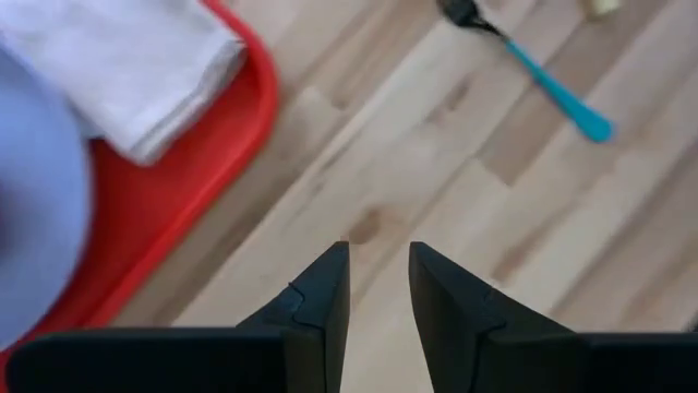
Q: How far is it from the fingertips to the red tray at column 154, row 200 (cm)? Just the number.
A: 23.3
